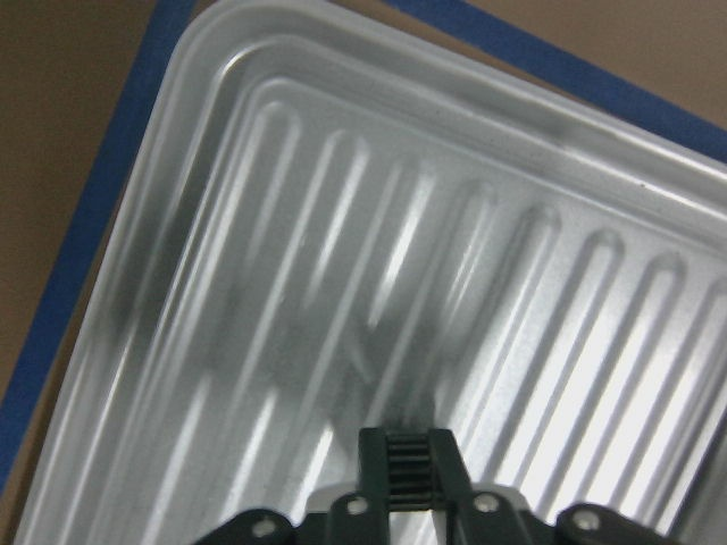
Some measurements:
Operator: Give the depth of point (560,36) relative to the camera. Report lengths in centimetres. Roughly is fine.
Robot: 15
Operator: What depth does the camera see point (113,376) at, in centimetres? Roughly is fine.
Robot: 15
Operator: I need the actual distance from point (105,343) to point (566,31), not the on-screen one. Report lengths in centimetres. Roughly is fine.
Robot: 16
Operator: depth from camera for point (566,31)
Report lengths in centimetres. Roughly is fine.
Robot: 15
Operator: What is the depth value of point (359,375), in centimetres? Roughly is fine.
Robot: 16
